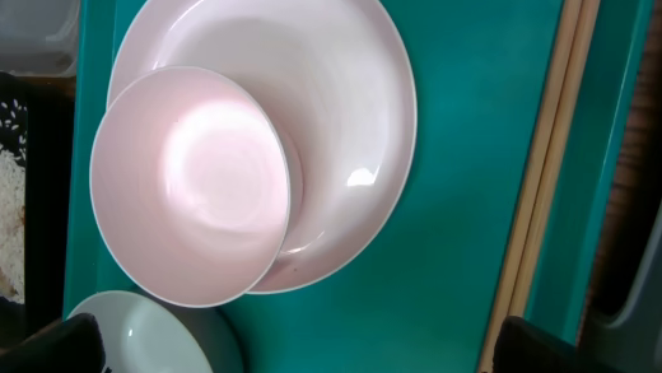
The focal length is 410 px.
<question>What depth would a depth sensor at the camera report for the bowl located at 192,181 in inches? Answer in JSON.</question>
<answer>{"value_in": 10.0}</answer>
<question>What's the distance from my viewpoint to the spot at 131,13 in inches? Answer in JSON.</question>
<answer>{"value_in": 10.3}</answer>
<question>In this picture, how far from the camera is the spot at 549,227 in inches? Answer in JSON.</question>
<answer>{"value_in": 7.8}</answer>
<question>depth from camera for the spot at 65,110
[inches] Answer in JSON.</question>
<answer>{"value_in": 10.6}</answer>
<question>What distance is there between the bowl located at 192,181 and the spot at 317,7 in inches? Answer in JSON.</question>
<answer>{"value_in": 5.0}</answer>
